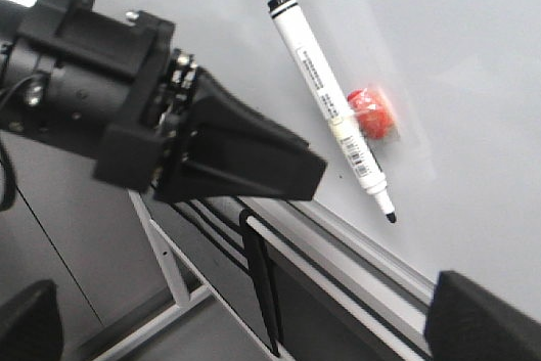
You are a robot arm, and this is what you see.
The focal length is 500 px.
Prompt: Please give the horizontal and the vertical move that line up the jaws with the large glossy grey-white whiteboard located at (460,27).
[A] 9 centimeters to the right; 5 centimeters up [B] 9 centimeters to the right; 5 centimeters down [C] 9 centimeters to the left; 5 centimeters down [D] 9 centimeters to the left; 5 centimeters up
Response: A

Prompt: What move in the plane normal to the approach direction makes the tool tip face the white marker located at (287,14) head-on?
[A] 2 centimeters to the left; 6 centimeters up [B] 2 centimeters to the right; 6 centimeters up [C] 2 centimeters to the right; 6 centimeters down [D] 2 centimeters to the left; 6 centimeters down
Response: B

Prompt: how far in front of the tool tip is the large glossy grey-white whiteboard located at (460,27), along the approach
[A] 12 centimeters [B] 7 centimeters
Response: A

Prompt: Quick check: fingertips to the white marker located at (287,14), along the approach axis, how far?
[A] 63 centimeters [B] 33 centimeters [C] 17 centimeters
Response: C

